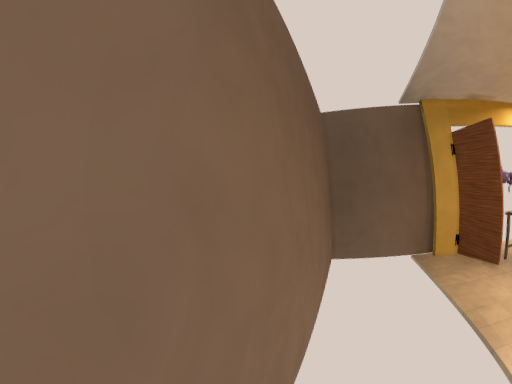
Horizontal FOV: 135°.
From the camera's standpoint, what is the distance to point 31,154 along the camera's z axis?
127 millimetres

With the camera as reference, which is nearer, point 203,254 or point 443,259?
point 203,254

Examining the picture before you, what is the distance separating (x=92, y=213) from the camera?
0.194 metres

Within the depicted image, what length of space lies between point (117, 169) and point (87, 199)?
56 millimetres

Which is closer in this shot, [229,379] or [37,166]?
[37,166]

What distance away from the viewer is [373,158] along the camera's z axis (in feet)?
11.103

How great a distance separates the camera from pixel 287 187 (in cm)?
96.7

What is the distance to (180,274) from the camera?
319 millimetres

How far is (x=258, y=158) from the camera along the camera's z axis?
0.666 meters

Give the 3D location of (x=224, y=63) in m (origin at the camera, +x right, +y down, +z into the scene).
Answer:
(-0.082, -0.334, 0.495)

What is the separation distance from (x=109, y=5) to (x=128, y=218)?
1.024ft

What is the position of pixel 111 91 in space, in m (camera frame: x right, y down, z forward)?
(-0.185, -0.128, 0.215)

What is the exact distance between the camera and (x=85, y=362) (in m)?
0.137

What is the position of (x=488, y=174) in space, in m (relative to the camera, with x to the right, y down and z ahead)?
(3.335, -0.251, 1.828)

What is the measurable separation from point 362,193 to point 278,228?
319.3 centimetres

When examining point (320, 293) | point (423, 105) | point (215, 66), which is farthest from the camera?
point (423, 105)

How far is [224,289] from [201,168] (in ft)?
0.847

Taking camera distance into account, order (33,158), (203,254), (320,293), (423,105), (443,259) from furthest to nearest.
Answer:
(423,105), (443,259), (320,293), (203,254), (33,158)

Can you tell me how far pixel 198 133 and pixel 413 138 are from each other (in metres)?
4.032

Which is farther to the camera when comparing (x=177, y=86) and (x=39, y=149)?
(x=177, y=86)

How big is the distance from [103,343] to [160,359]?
0.110m

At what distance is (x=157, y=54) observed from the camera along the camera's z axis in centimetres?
28.4

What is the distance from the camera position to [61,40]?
0.133m
